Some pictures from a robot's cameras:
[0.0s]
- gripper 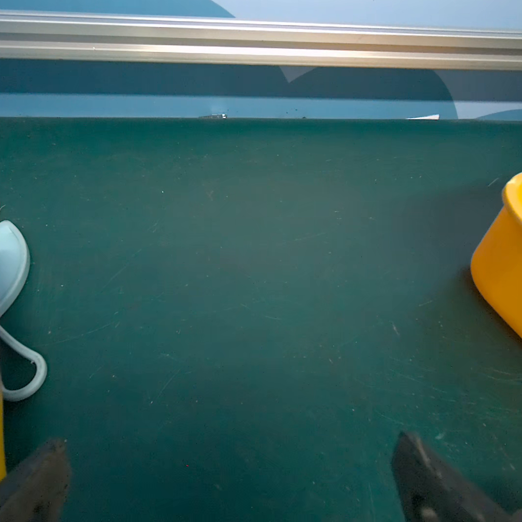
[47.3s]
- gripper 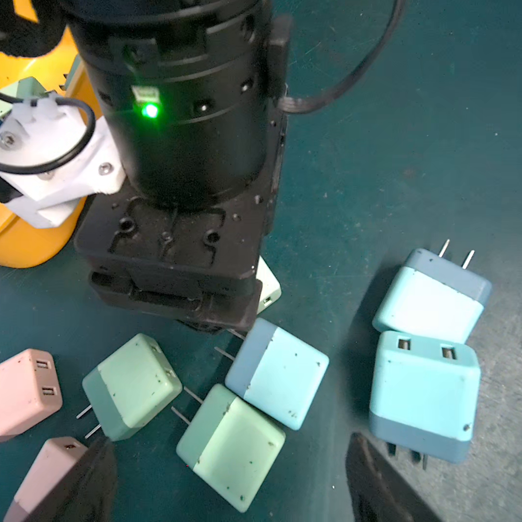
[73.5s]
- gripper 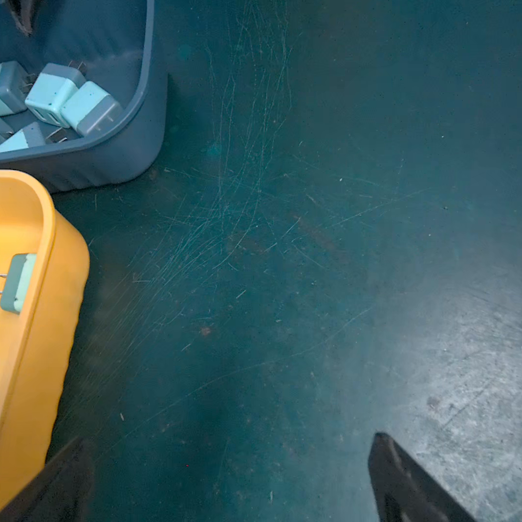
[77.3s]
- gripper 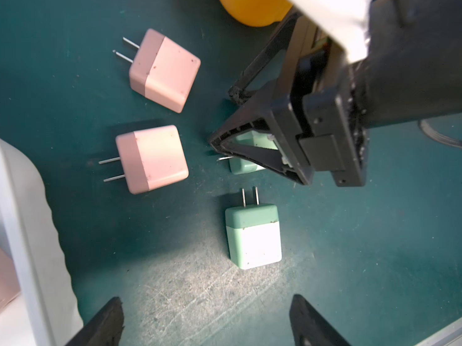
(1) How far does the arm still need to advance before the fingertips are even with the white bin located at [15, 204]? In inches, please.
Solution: 0.6
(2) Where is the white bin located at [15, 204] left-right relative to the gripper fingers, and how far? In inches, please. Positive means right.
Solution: -3.4
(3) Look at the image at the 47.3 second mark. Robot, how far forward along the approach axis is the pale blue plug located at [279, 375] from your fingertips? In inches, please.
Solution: 2.4
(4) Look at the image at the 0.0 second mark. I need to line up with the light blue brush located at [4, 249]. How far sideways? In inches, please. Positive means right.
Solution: -5.6
